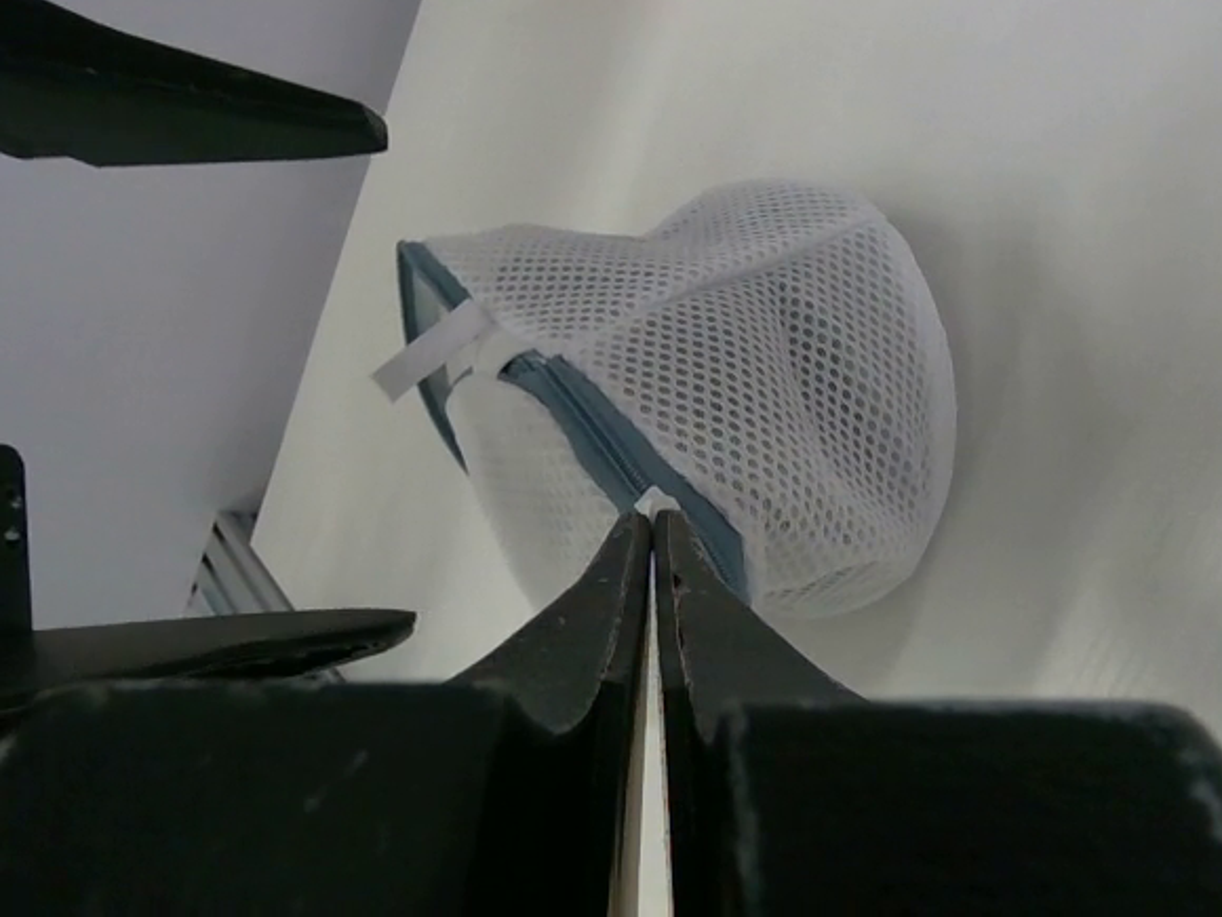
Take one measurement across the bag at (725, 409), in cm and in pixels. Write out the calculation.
Real size ≈ 14.2 cm
Edge pixels: (456, 457), (950, 370)
Size in the image = sqrt((950 - 456)^2 + (457 - 370)^2) = 502 px
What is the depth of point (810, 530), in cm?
19.7
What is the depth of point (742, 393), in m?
0.20
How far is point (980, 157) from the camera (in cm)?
28.6
